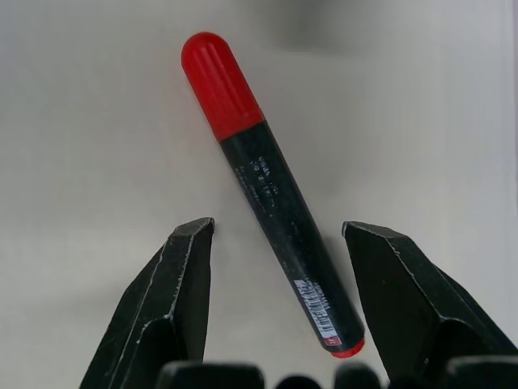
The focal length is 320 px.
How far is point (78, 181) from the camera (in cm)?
10.2
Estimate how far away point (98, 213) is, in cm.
10.4
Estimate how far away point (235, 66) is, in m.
0.106
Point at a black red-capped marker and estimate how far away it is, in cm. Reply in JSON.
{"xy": [267, 190], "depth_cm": 10.9}
